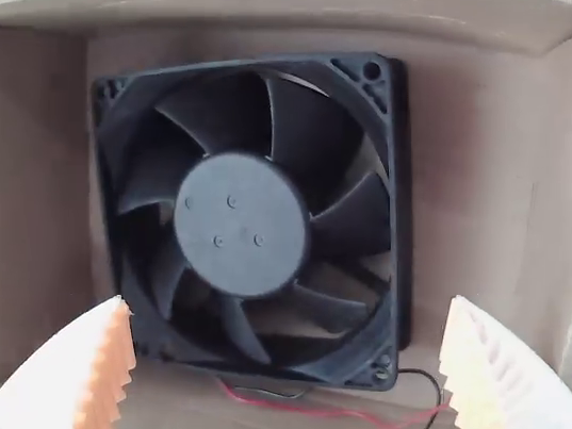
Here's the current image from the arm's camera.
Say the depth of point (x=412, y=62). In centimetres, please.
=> roughly 17.0 centimetres
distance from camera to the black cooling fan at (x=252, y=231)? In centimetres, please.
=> roughly 16.5 centimetres
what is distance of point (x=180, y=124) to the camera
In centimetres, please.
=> roughly 17.1 centimetres
